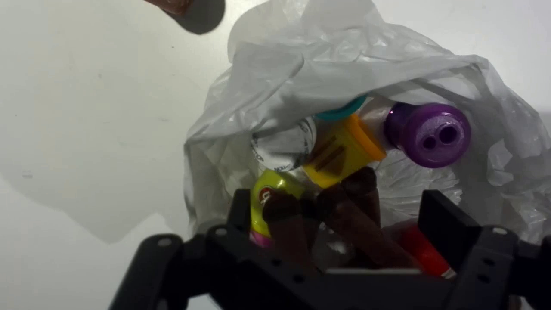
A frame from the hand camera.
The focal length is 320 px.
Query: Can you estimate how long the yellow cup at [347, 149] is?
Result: Around 5.9 cm long.
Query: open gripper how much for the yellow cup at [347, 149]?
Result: Close to 3.8 cm.
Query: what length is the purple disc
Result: 6.3 cm.
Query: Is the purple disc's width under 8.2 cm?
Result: Yes
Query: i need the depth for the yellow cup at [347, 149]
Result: It's roughly 23.6 cm from the lens.
